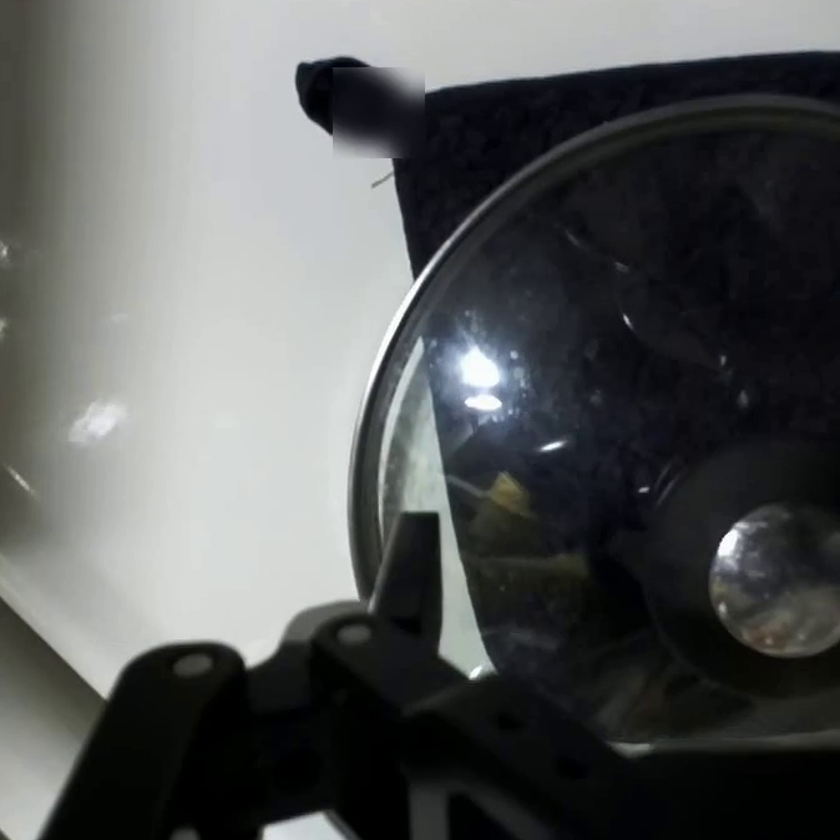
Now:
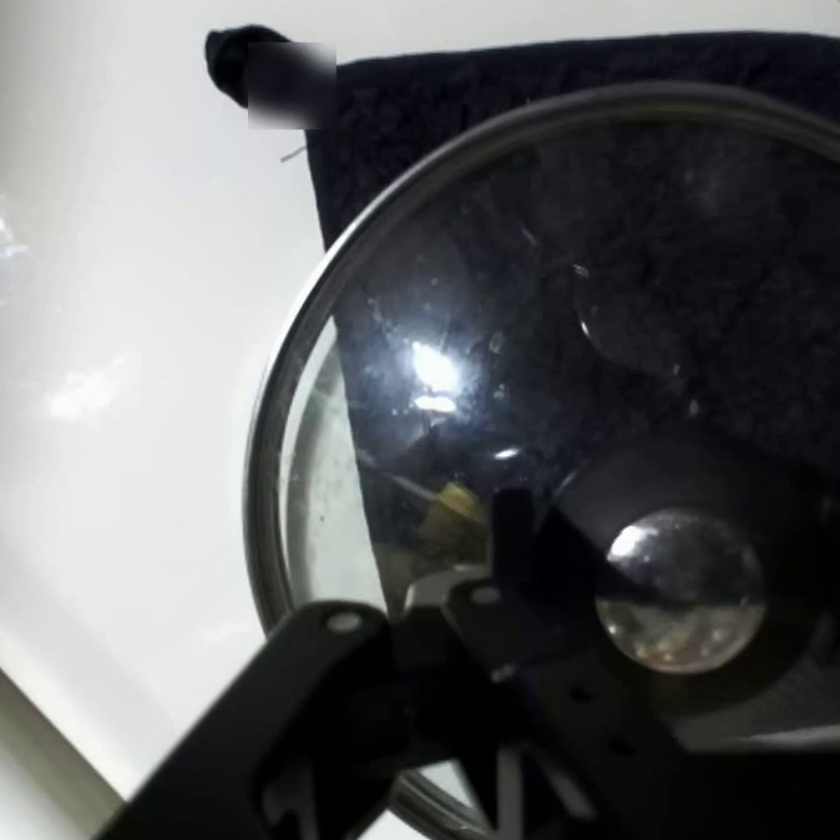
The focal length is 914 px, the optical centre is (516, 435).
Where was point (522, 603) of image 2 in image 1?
on the gripper
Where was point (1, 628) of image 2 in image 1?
hidden
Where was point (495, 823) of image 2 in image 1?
on the gripper
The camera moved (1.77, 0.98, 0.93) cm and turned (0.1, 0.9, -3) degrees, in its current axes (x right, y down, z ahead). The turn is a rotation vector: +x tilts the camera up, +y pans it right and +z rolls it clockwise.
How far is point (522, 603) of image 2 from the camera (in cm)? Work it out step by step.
Same point in image 1: it moves with the camera, so can't triangulate
Depth ≈ 12.3 cm
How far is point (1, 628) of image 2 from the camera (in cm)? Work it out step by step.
Same point in image 1: hidden, so can't triangulate
Depth ≈ 21.8 cm
